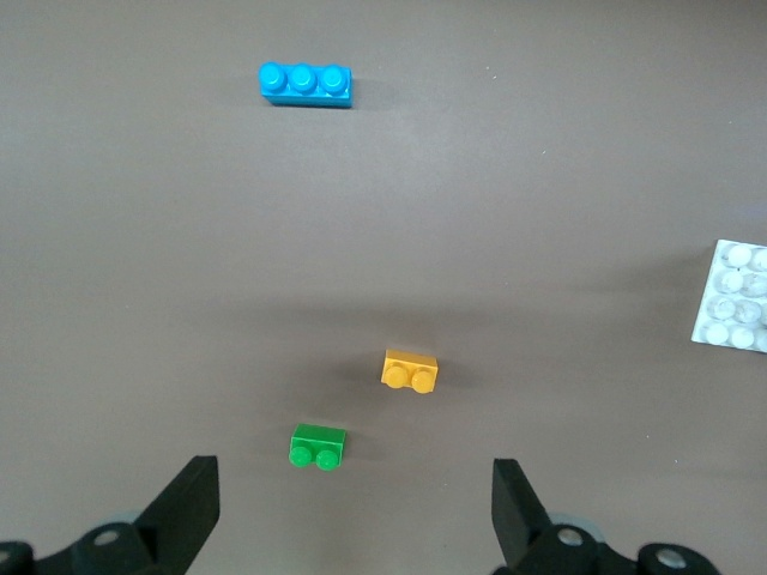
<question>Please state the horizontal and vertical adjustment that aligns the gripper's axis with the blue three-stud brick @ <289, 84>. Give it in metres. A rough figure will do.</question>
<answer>Jog 0.09 m to the left and 0.25 m up.</answer>
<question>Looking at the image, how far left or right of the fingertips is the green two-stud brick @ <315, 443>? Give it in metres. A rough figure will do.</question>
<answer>Around 0.08 m to the left.</answer>
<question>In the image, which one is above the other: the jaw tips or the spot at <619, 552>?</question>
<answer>In the image, the jaw tips are above the spot at <619, 552>.</answer>
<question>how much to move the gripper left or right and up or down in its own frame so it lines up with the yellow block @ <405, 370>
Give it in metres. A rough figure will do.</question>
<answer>The in-plane displacement from the gripper axis to the yellow block @ <405, 370> amounts to 0.03 m to the right and 0.06 m down.</answer>
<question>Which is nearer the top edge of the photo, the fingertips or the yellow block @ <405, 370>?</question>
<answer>The yellow block @ <405, 370> is closer to the top edge than the fingertips.</answer>
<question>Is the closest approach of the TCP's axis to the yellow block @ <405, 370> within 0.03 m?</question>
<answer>No</answer>
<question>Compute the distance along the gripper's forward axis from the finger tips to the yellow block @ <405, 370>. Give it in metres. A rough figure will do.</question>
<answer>About 0.37 m along the axis.</answer>
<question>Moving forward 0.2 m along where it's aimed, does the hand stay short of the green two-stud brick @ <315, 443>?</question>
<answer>Yes</answer>
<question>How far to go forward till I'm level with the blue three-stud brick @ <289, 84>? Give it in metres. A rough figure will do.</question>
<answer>Around 0.34 m to go.</answer>
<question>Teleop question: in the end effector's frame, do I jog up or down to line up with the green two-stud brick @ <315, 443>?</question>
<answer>To aim directly at the green two-stud brick @ <315, 443>, the end effector must shift, in its own frame, down.</answer>
